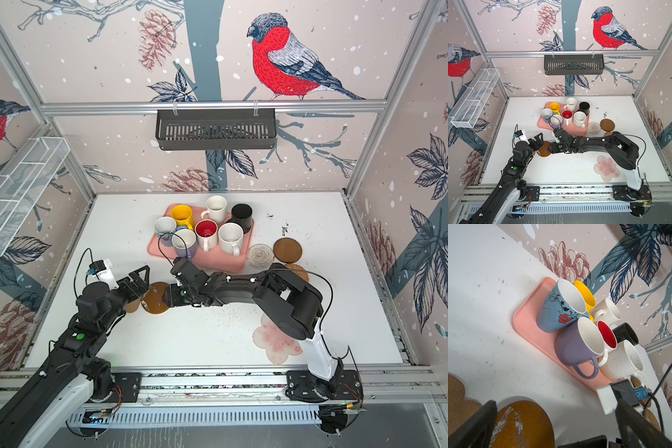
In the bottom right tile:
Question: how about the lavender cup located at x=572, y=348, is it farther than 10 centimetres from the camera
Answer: Yes

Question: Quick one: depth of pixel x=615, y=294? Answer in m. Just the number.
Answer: 0.615

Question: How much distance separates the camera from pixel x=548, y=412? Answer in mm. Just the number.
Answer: 229

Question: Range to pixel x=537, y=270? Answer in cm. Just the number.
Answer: 42.8

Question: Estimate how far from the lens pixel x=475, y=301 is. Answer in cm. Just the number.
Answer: 23.1

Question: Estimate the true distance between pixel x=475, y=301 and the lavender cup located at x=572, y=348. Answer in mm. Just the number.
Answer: 207

